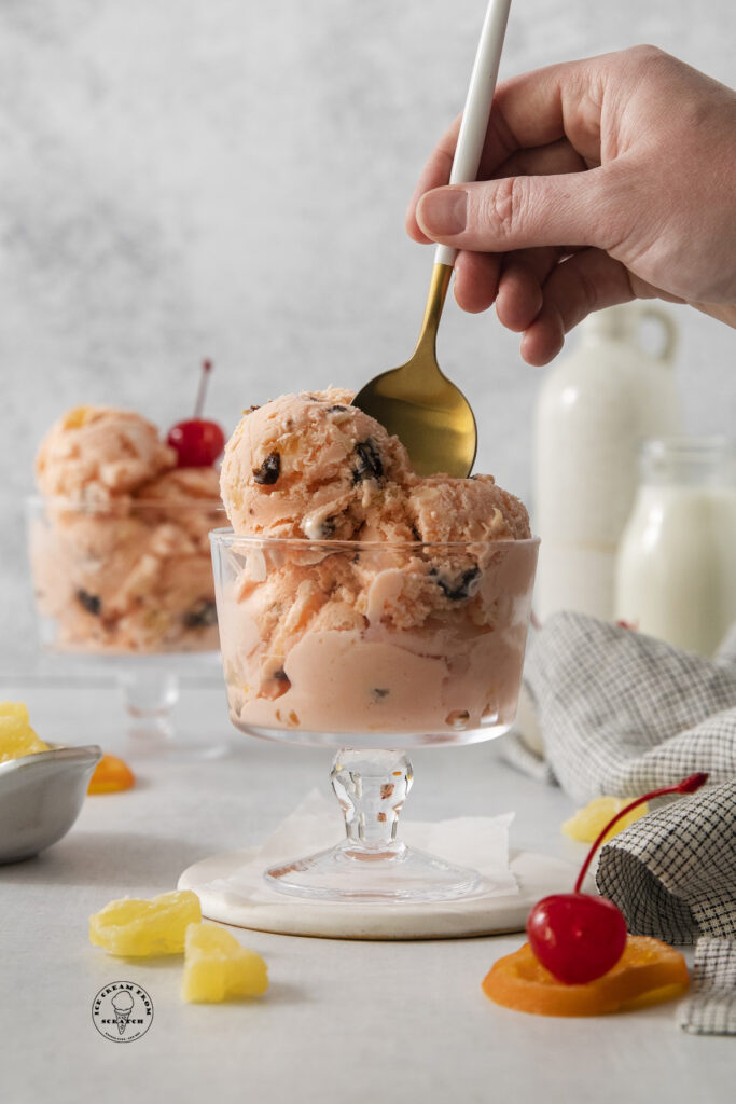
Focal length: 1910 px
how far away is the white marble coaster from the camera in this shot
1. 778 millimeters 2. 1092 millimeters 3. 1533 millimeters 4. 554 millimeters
4
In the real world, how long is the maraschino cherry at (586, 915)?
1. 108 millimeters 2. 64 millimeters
2
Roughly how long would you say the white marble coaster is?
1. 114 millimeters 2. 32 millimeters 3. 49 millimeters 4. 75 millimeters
1
